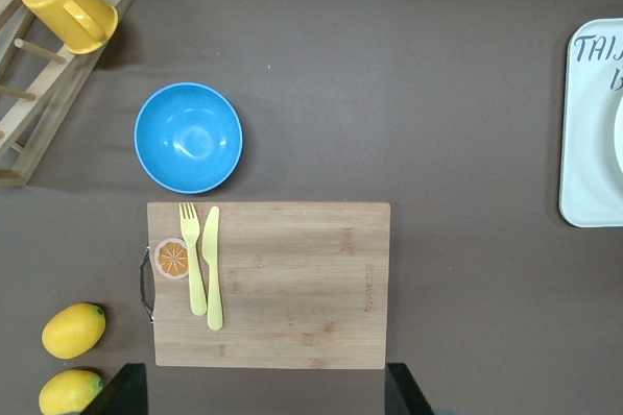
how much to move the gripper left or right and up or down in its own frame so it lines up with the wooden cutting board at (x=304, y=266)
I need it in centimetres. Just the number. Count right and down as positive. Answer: (2.5, 3.5)
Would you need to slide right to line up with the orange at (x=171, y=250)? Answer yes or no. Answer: No
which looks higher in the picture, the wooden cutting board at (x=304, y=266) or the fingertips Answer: The wooden cutting board at (x=304, y=266)
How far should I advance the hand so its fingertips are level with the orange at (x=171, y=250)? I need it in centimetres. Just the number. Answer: 38.4
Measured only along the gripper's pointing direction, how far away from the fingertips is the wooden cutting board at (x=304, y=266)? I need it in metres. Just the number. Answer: 0.382
